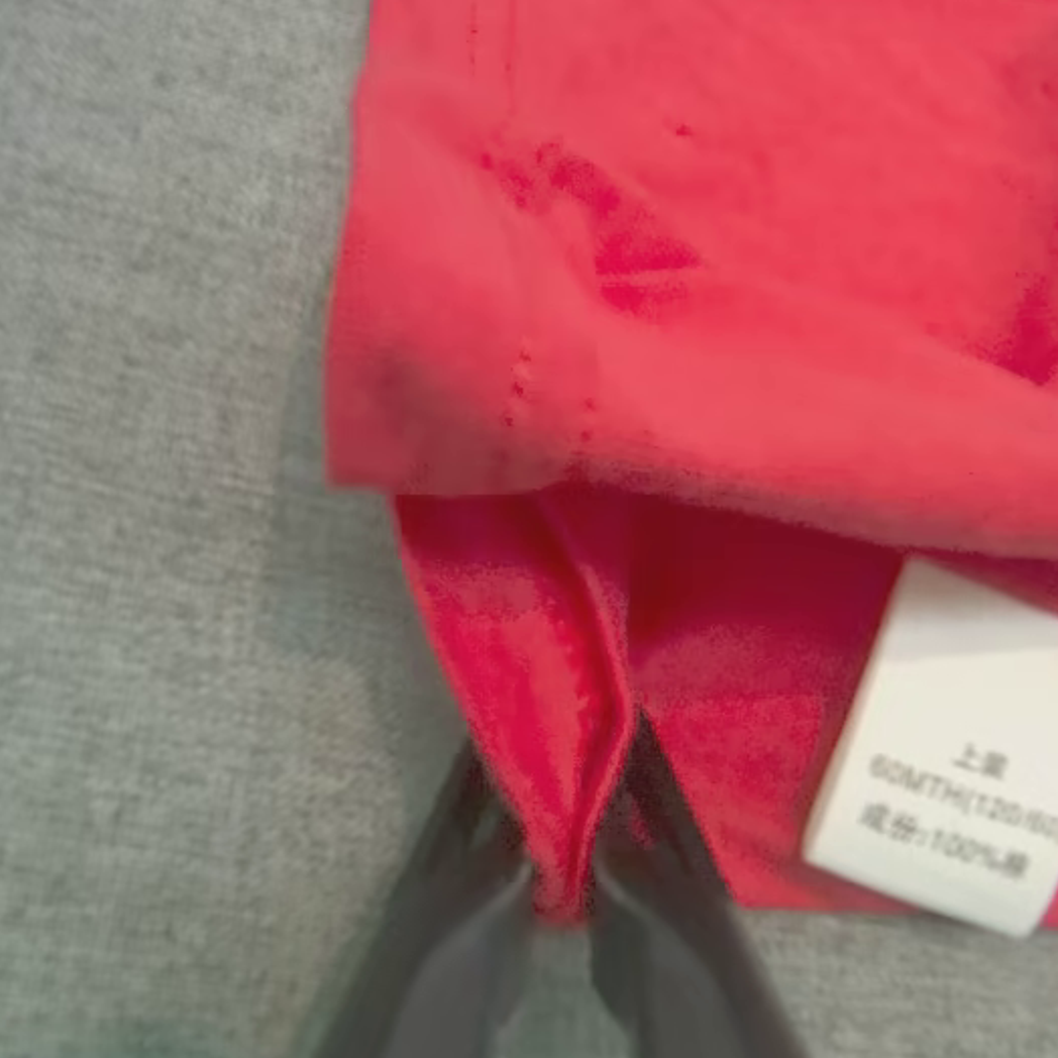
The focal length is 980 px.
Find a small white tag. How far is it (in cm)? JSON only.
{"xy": [992, 697], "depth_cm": 9.7}
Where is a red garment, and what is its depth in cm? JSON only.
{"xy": [840, 257], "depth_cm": 13.5}
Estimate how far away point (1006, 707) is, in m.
0.097
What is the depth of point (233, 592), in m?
0.094
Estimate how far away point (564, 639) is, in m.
0.095
